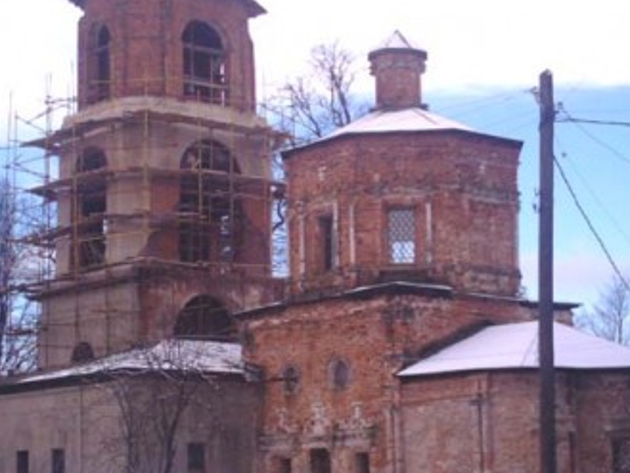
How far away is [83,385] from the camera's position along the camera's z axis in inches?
1452

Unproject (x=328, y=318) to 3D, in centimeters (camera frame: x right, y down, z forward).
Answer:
(33, 204, 3376)

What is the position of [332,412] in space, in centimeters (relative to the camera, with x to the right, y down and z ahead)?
(42, 431, 3329)

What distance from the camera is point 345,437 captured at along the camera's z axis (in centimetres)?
3273

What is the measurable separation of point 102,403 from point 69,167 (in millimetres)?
9278

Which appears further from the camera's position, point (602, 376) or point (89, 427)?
point (89, 427)

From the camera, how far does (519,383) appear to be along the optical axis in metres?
29.7

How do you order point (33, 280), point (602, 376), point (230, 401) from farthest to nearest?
1. point (33, 280)
2. point (230, 401)
3. point (602, 376)

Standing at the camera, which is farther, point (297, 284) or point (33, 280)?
point (33, 280)

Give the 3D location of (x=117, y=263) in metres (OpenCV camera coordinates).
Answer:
(-5.72, 0.78, 39.39)

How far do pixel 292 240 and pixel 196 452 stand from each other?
20.3 ft

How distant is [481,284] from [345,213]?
12.7ft

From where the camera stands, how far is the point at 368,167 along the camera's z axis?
34.5 m

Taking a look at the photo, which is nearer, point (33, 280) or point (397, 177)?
point (397, 177)

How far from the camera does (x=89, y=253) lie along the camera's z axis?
41914 mm

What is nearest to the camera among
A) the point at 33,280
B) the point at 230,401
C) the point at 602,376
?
the point at 602,376

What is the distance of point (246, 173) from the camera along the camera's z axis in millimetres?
42270

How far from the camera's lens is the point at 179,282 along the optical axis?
3977 centimetres

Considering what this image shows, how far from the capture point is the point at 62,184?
4213cm

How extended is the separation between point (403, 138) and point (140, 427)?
10.1m

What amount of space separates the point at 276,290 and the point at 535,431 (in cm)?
1334

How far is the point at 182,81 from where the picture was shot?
134 ft

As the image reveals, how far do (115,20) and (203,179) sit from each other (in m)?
5.44
